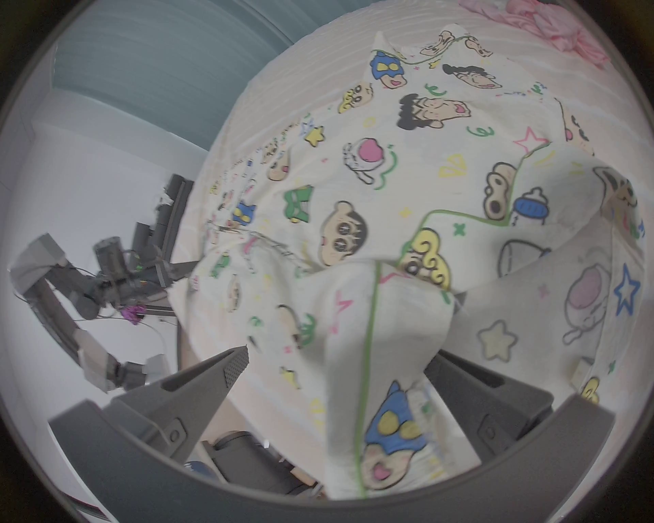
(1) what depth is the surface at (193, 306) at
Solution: It's roughly 32.6 centimetres from the lens.
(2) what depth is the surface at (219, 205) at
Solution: It's roughly 32.3 centimetres from the lens.
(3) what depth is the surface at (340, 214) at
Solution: It's roughly 13.8 centimetres from the lens.
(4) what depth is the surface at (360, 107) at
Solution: It's roughly 14.2 centimetres from the lens.
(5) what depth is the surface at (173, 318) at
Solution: It's roughly 172.9 centimetres from the lens.
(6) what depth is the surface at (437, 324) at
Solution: It's roughly 7.3 centimetres from the lens.
